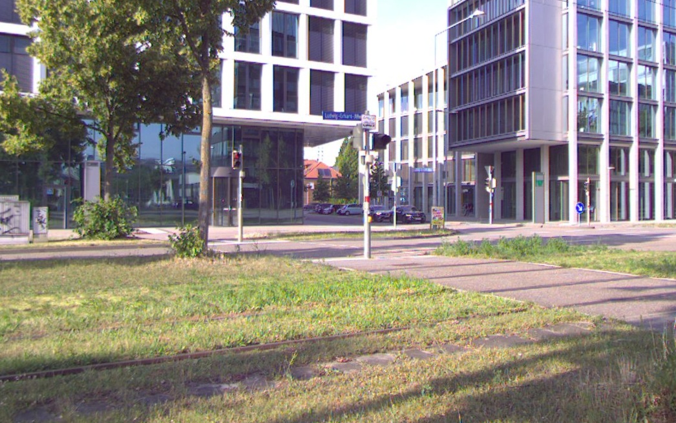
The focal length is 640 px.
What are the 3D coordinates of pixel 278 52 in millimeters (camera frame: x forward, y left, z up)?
(40454, 3851, 9809)

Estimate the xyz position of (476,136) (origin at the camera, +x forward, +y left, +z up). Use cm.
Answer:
(6060, -1320, 684)

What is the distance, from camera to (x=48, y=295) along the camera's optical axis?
28.5ft

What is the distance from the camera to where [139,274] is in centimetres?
1090

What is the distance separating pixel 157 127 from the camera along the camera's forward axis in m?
24.5

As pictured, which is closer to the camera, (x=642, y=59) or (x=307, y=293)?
(x=307, y=293)

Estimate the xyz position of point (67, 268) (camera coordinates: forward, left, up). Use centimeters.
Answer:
(1150, 491, -99)

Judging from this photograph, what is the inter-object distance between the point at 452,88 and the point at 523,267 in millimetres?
55590

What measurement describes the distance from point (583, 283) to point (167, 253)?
8102 millimetres

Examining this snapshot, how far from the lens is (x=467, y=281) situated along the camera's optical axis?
1003cm

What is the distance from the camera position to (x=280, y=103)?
4075 cm

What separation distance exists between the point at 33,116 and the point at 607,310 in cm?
1838

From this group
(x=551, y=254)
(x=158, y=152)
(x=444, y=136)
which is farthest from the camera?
(x=444, y=136)

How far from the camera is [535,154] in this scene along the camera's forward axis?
62356 millimetres

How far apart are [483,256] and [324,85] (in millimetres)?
29943

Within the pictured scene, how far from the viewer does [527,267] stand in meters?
11.9

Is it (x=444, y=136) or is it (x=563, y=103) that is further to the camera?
(x=444, y=136)

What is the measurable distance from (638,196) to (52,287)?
62.8 meters

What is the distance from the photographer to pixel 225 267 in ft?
39.4

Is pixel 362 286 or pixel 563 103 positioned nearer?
pixel 362 286

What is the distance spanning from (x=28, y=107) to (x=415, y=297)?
55.5 feet

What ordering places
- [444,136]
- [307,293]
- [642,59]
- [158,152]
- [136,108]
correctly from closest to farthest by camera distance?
[307,293]
[136,108]
[158,152]
[642,59]
[444,136]

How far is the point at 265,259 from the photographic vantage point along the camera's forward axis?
1338cm
